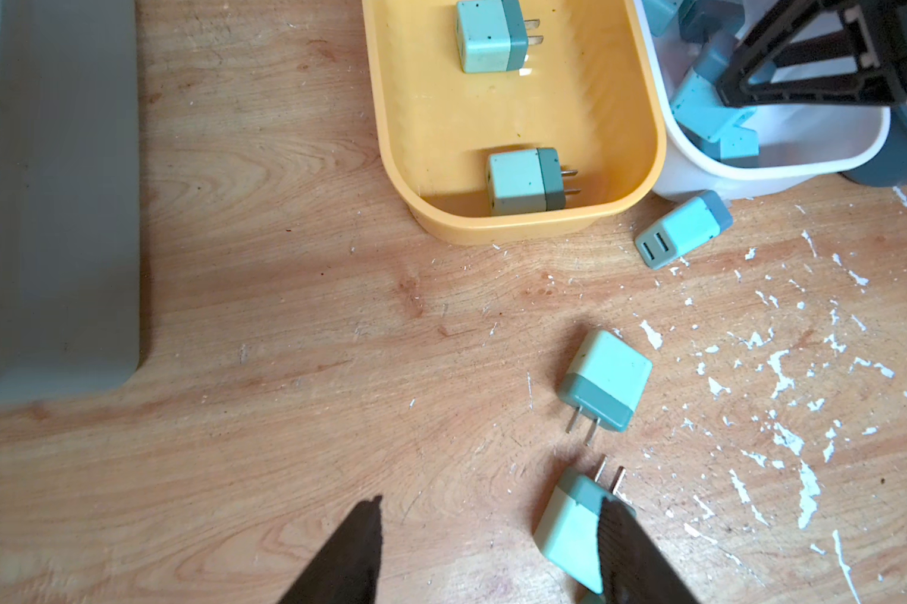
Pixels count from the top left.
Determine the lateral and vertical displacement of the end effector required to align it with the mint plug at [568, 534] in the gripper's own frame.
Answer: Shift 45 mm right and 119 mm down.
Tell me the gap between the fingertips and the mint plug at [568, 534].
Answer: That's about 148 mm.
